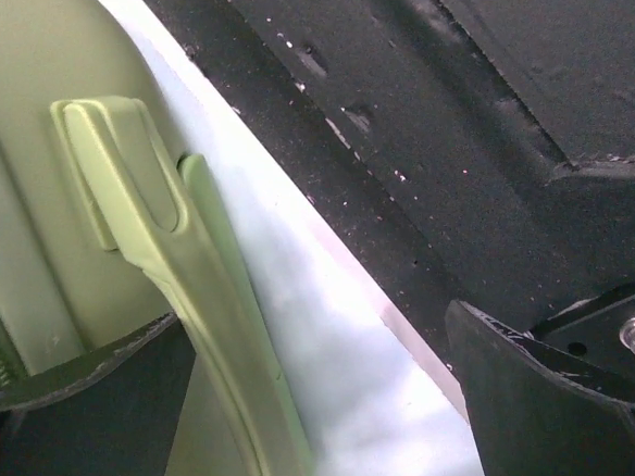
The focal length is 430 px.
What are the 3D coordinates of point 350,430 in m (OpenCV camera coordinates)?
(0.019, 0.112, 0.236)

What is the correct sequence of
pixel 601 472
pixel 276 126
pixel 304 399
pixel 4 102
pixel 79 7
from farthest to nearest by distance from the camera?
pixel 304 399
pixel 276 126
pixel 79 7
pixel 4 102
pixel 601 472

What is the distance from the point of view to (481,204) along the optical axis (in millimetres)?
155

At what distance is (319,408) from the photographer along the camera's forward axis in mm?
238

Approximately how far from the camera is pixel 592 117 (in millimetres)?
129

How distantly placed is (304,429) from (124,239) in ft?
0.586

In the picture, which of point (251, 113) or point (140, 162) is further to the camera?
point (251, 113)

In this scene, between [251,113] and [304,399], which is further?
[304,399]

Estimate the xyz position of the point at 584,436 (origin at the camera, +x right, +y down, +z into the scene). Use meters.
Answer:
(0.046, 0.034, 0.068)

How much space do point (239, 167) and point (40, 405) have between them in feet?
0.490

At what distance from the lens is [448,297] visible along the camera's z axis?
0.584 ft

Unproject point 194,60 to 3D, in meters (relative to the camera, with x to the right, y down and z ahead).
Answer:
(-0.059, -0.085, 0.195)

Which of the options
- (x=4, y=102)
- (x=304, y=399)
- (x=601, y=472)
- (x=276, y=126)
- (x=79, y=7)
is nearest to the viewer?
(x=601, y=472)

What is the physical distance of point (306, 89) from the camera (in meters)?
0.166

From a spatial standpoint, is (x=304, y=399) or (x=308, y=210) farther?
(x=304, y=399)

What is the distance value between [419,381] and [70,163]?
0.178 meters

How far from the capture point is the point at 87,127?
116 millimetres

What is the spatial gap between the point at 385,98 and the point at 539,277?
0.091 metres

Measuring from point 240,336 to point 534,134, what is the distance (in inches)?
4.87

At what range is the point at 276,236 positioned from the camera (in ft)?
0.679

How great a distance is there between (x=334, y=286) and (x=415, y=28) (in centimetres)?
11.9

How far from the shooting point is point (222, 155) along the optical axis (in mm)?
203

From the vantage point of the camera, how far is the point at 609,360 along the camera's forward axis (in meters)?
0.141
